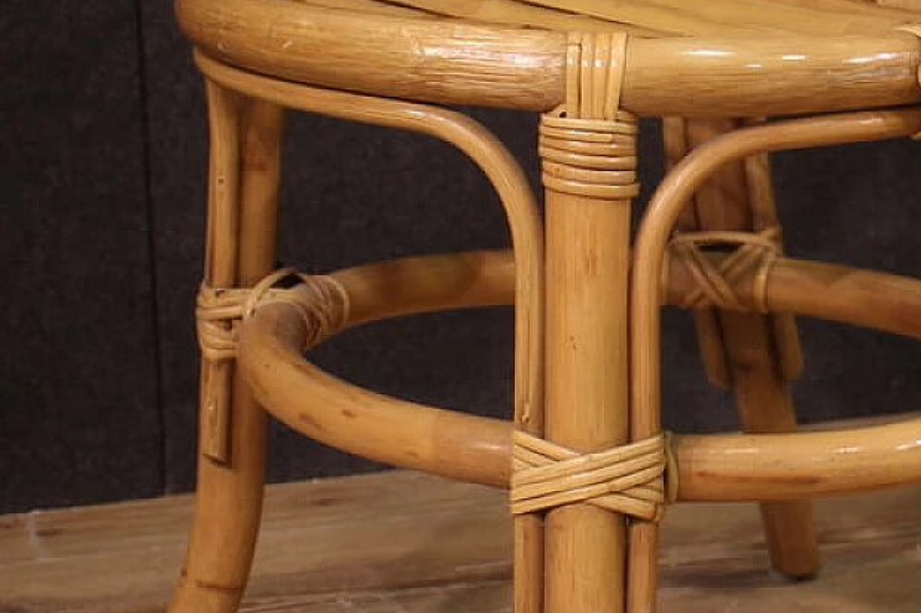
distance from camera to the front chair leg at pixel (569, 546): 1.62 meters.
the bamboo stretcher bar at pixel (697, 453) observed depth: 1.66 meters.
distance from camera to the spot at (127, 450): 2.31 meters.
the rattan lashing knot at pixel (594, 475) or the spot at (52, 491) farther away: The spot at (52, 491).
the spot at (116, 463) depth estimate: 2.31 meters.
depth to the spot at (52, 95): 2.25 meters.
